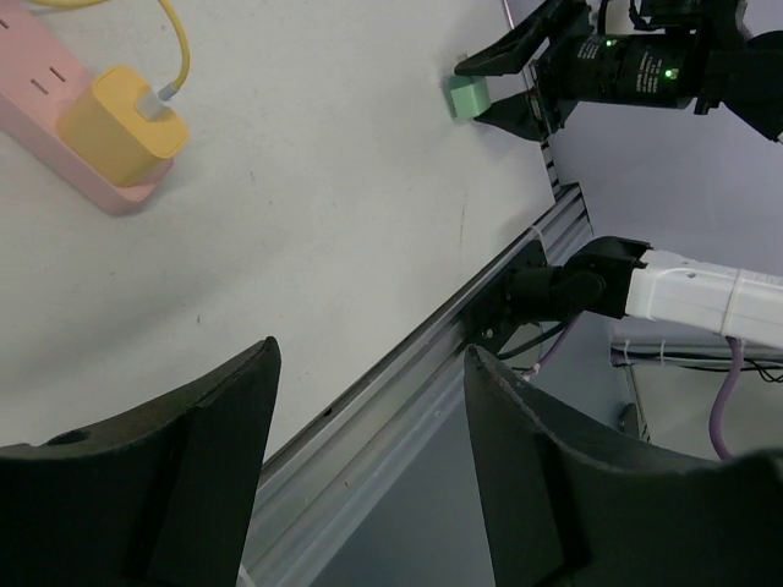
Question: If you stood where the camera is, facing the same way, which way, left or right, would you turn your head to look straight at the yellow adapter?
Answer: left

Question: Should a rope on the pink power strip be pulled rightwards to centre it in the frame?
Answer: yes

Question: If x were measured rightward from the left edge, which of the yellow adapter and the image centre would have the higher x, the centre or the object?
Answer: the centre

